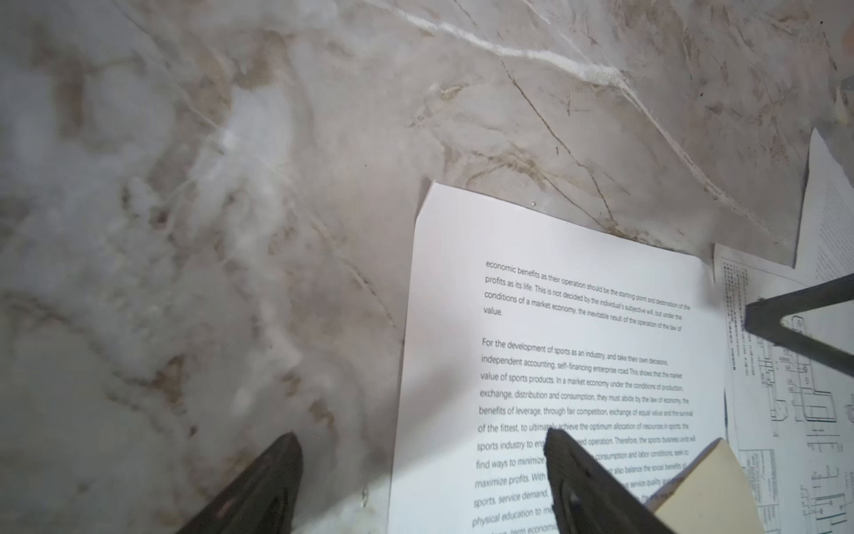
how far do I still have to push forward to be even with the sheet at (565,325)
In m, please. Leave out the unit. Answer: 0.060
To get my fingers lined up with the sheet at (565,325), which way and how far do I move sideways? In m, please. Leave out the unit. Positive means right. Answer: 0.072
